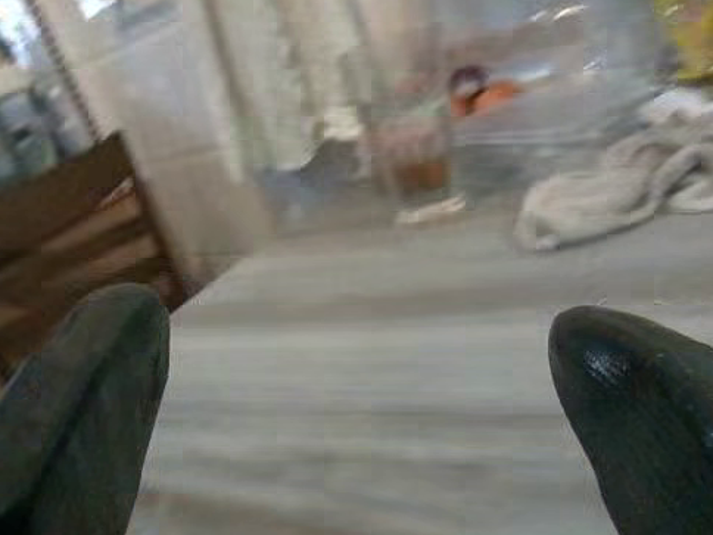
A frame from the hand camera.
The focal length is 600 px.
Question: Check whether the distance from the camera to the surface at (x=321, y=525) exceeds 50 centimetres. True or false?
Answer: False.

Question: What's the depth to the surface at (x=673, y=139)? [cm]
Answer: 46.7 centimetres.

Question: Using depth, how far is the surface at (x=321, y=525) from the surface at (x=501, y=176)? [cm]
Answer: 34.1 centimetres.

